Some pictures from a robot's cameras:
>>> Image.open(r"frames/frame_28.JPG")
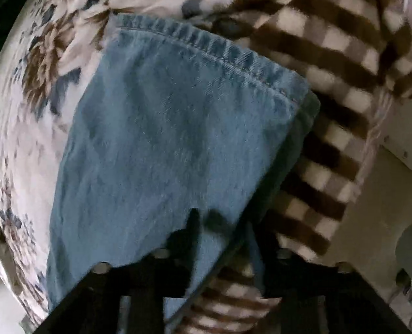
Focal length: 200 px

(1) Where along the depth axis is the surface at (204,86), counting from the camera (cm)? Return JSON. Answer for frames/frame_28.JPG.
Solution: {"result_cm": 11.3}
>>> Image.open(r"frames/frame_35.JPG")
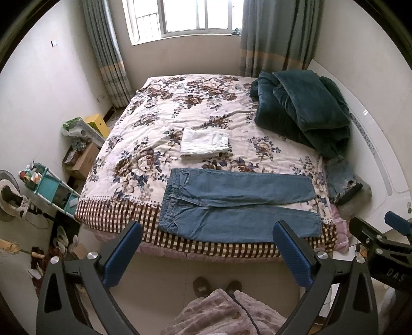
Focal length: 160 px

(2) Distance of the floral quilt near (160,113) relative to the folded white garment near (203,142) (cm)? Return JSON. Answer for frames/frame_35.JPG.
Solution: {"result_cm": 61.2}
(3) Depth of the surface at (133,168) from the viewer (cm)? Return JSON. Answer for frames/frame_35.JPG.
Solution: {"result_cm": 101.8}
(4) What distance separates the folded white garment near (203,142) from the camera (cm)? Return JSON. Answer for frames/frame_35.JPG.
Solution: {"result_cm": 106.4}
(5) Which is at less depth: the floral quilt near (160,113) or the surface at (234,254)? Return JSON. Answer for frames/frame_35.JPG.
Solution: {"result": "surface at (234,254)"}
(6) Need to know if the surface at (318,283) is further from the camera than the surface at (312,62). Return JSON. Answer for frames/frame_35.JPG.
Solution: {"result": false}
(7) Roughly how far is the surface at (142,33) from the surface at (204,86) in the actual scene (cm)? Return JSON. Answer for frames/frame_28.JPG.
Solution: {"result_cm": 6.8}
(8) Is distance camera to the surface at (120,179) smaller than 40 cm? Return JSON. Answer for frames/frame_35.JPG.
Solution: {"result": false}
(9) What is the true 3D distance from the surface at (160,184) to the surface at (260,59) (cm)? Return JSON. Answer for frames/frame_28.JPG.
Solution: {"result_cm": 9.7}
